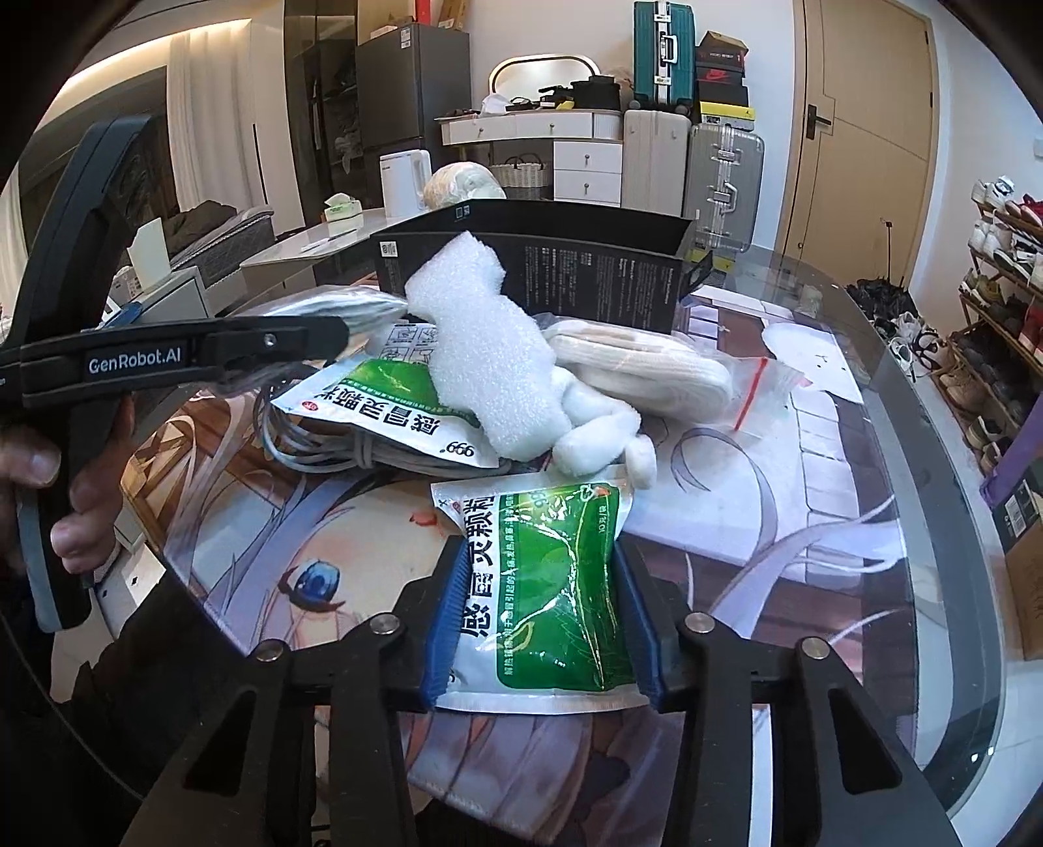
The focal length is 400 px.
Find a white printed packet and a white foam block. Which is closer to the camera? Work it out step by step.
White printed packet: at (541, 645), depth ≈ 9.8 cm
White foam block: at (490, 363), depth ≈ 12.1 cm
Depths: 9.8 < 12.1
Closer to the camera: white printed packet
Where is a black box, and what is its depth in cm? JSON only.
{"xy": [573, 260], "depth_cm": 16.8}
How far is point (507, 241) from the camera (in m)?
0.174
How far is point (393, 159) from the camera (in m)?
0.941
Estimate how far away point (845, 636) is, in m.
0.102
